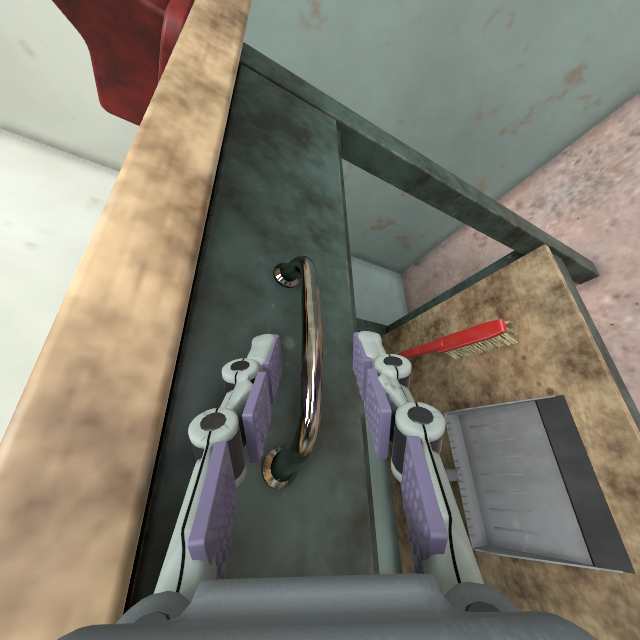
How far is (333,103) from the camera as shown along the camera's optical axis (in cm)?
38.2

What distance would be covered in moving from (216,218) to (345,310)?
11.7 cm

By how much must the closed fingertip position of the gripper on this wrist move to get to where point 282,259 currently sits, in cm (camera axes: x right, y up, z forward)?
(-2.7, 7.0, 8.7)

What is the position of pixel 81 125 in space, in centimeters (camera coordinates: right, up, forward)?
(-60.0, 48.9, 73.9)

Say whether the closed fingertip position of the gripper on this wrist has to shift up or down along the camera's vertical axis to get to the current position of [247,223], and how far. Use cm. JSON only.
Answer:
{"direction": "up", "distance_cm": 9.7}

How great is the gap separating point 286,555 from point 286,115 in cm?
37.3

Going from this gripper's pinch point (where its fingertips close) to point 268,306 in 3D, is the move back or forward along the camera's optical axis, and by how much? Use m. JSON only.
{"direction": "forward", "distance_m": 0.063}

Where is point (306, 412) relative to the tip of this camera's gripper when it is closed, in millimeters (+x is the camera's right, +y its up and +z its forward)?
(-5, -20, 0)

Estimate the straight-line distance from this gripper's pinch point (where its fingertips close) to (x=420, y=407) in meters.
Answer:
0.06

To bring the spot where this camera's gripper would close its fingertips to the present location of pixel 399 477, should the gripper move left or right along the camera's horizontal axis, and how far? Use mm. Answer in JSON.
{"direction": "right", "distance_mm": 27}

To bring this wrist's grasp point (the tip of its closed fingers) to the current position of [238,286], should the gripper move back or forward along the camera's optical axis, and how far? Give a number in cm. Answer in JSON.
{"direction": "forward", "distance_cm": 5.8}

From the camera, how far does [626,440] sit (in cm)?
43.2

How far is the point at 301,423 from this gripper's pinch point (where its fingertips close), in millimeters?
26

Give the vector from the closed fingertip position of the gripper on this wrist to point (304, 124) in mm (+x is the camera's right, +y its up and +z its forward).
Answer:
(-16, 238, 184)

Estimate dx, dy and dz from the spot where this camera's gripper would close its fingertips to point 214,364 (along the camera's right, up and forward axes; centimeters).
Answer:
(-5.9, -0.1, 2.9)

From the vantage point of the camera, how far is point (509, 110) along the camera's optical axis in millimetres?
732

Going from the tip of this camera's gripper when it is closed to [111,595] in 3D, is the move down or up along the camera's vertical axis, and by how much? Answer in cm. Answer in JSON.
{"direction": "down", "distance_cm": 4.6}

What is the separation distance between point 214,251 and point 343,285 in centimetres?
10.4

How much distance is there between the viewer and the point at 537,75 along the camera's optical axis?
66.8cm

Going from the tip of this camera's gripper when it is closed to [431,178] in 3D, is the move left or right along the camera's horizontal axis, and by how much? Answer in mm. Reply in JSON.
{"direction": "right", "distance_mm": 172}
